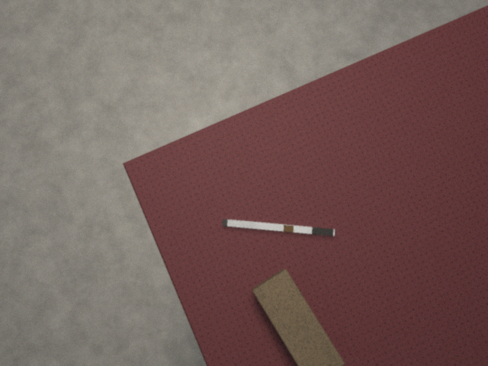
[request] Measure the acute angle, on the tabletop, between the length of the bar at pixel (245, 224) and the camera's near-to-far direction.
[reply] 84°.
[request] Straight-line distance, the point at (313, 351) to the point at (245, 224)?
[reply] 181 millimeters.
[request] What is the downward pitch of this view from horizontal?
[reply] 81°.
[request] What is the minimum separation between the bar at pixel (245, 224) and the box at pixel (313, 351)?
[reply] 49 millimeters.
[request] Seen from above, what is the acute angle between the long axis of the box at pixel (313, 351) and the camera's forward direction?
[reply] 31°.
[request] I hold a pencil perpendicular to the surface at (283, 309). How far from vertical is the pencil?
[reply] 0°.
